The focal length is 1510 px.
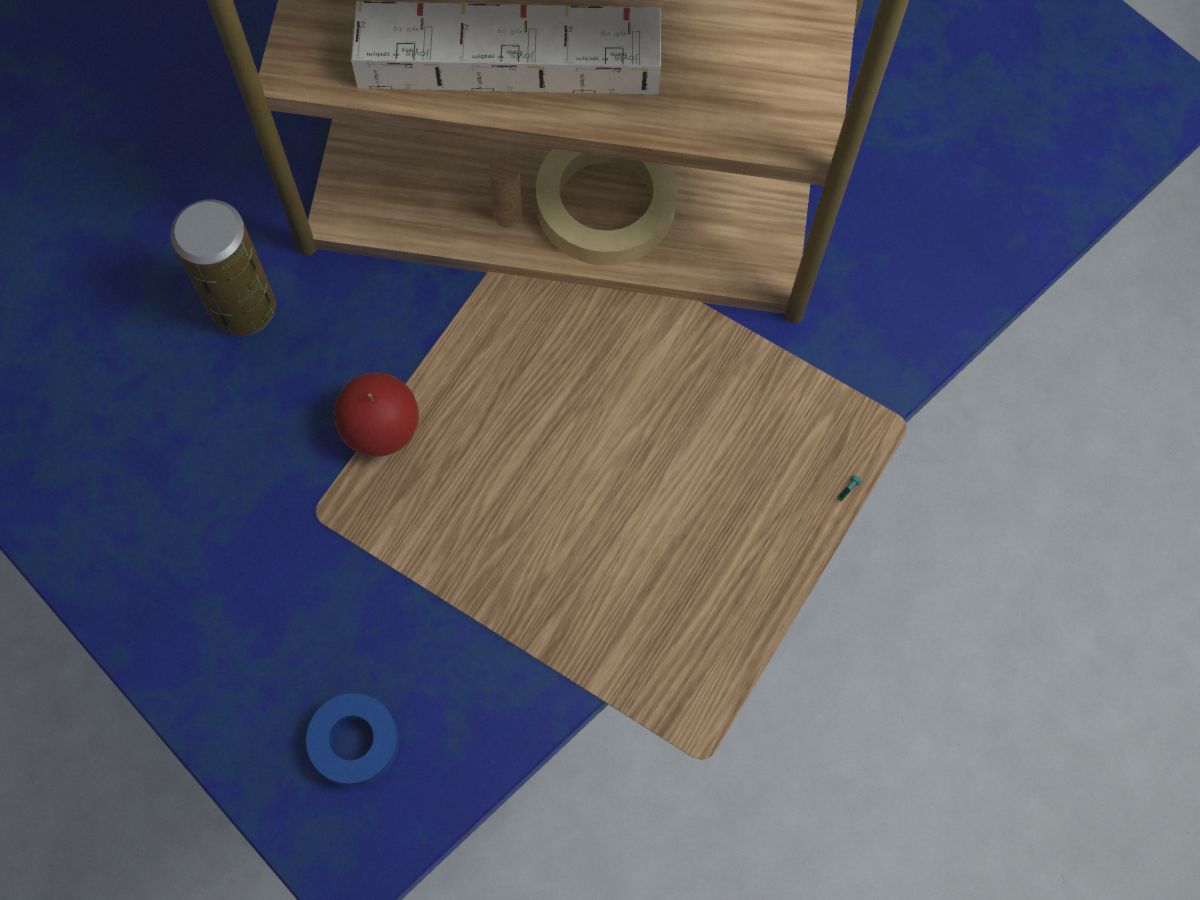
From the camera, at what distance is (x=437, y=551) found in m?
1.152

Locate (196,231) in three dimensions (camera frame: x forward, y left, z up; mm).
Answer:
(1095, 292, 158)

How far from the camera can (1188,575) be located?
188.1cm

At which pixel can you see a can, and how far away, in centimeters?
(223, 266), 110.0 centimeters

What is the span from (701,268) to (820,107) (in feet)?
0.711

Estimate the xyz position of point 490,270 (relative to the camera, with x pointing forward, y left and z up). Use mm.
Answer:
(1232, 89, 146)

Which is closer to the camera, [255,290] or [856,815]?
[255,290]

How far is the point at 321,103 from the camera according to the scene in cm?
103.1

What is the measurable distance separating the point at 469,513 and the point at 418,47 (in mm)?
354

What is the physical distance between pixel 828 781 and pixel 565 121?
1019mm

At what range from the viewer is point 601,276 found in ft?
3.995

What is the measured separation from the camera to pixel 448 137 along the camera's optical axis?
125.9 cm

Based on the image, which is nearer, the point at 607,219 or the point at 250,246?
the point at 250,246

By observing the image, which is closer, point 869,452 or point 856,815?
point 869,452

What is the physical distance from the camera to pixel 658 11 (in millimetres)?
1020

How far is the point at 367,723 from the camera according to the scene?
1108 mm

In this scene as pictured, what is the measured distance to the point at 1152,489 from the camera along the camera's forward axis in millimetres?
1919

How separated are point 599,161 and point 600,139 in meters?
0.228
